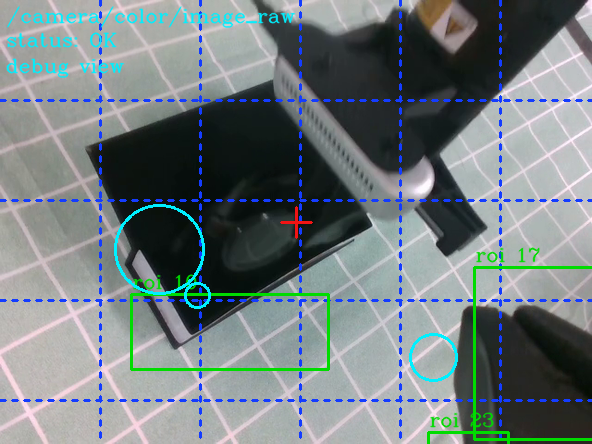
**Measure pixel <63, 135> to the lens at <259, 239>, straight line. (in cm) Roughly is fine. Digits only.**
16

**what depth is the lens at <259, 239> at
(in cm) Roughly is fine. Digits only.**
37

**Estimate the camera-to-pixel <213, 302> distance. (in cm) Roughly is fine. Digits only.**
35

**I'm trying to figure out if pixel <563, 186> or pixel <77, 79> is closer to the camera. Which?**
pixel <77, 79>

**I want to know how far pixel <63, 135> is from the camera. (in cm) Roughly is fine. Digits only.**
40

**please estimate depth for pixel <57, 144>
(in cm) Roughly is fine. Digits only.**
39

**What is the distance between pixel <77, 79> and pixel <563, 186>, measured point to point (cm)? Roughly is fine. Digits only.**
46

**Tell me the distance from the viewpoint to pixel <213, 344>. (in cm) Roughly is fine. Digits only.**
39

